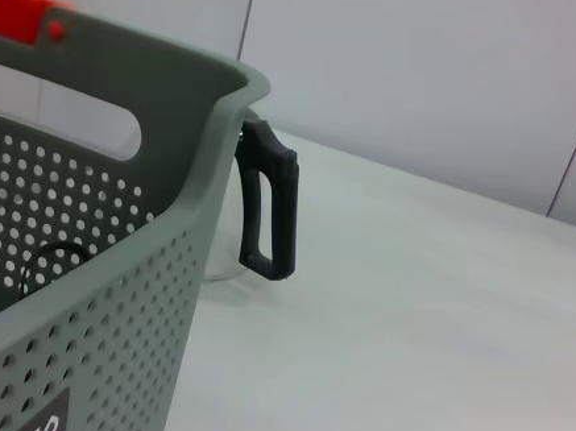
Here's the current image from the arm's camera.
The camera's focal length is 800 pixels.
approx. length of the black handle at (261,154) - 11 cm
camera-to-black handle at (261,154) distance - 54 cm
